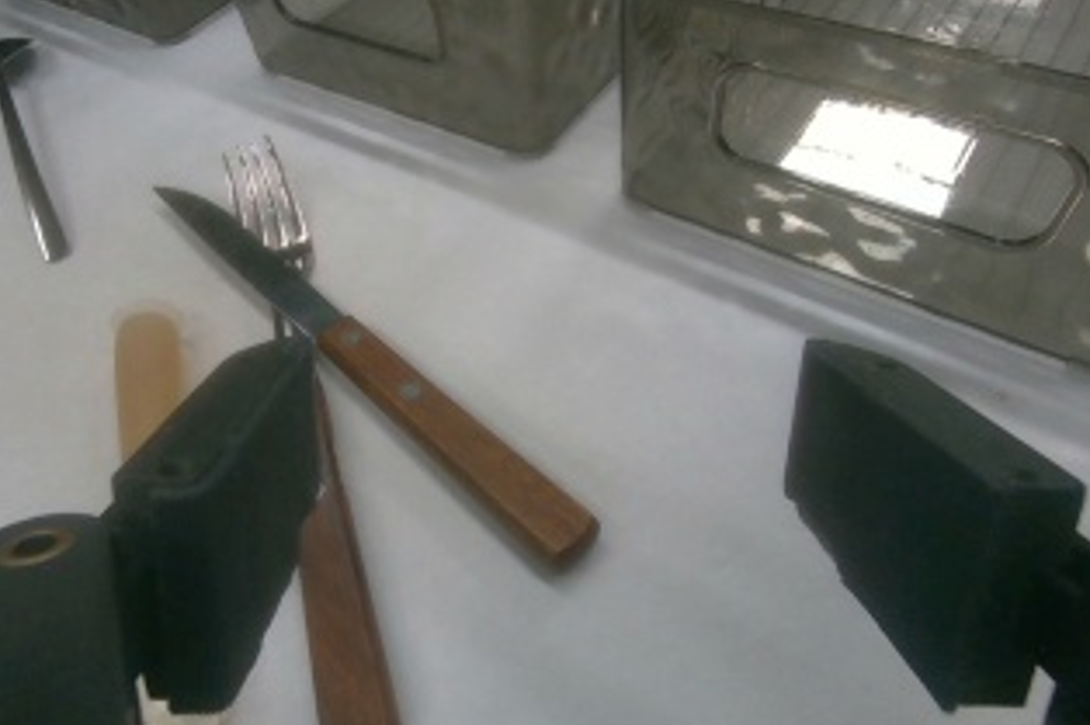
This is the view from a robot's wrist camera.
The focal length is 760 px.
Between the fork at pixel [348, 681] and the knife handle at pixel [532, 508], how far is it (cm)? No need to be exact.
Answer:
Looks like 6 centimeters.
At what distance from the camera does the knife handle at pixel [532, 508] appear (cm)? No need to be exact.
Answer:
The camera is 18 centimeters from the knife handle at pixel [532, 508].
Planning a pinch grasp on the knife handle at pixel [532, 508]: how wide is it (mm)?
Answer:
About 14 millimeters, judging by the image.
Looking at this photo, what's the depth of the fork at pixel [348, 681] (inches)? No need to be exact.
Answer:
6 inches or so.
